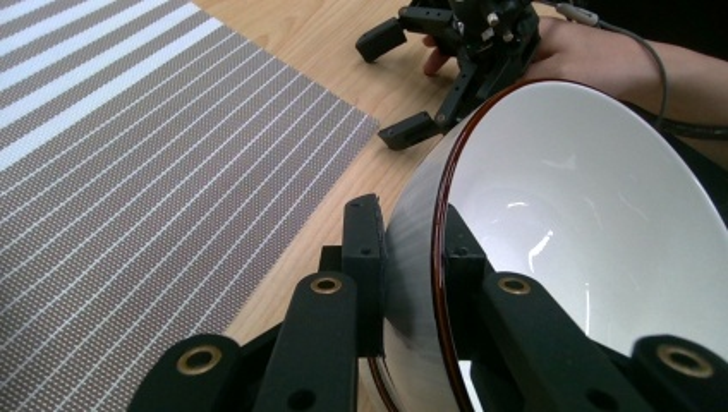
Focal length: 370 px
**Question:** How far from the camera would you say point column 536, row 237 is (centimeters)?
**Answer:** Estimated at 16.2 centimeters.

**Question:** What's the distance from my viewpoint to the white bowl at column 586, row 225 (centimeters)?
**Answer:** Estimated at 15.4 centimeters.

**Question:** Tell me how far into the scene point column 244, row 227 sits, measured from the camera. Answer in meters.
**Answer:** About 0.227 meters from the camera.

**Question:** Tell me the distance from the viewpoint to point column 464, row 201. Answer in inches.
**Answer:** 6.0 inches.

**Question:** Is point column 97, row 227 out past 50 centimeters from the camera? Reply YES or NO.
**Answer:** NO.

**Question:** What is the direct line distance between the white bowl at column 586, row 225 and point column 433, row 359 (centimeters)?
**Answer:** I'd say 11.9 centimeters.

